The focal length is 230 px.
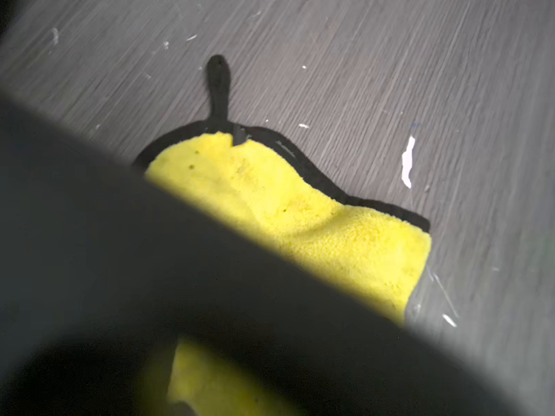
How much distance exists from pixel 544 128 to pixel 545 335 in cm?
13.0

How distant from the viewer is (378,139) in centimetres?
15.4

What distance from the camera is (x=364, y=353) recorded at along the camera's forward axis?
11.2 cm

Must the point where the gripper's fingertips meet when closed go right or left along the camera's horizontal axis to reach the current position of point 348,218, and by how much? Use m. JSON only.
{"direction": "right", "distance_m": 0.041}

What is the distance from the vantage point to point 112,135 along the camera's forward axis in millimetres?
136

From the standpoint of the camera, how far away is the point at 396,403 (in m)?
0.083

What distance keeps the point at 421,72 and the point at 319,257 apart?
0.149m

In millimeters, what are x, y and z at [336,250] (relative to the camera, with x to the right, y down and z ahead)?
(30, 20, 119)

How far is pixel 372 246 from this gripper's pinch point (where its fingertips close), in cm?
6.7

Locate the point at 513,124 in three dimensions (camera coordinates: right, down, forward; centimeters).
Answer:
(16.6, -5.5, 16.7)

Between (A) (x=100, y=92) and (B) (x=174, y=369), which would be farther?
(A) (x=100, y=92)

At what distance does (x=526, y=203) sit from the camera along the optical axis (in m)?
0.156

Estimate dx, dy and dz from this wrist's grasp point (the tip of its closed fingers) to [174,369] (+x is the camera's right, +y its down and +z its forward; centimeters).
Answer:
(-4.0, 1.6, 0.1)

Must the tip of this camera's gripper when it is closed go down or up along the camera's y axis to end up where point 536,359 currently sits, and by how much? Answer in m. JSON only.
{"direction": "down", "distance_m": 0.032}

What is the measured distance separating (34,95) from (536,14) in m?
0.372

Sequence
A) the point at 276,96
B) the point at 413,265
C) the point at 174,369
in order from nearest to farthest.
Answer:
the point at 174,369, the point at 413,265, the point at 276,96

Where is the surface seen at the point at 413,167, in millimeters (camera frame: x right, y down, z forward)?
(88, -25, 153)

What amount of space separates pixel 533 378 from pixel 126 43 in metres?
0.309

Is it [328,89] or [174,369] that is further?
[328,89]

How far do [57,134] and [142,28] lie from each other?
0.281 ft

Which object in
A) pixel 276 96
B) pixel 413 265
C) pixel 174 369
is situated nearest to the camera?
pixel 174 369

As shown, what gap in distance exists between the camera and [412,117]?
0.524 ft

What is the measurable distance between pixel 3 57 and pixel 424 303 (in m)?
0.292

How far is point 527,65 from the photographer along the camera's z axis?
0.179 metres

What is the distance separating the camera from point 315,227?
127 mm

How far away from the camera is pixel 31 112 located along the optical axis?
0.133m

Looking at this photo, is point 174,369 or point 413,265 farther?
point 413,265
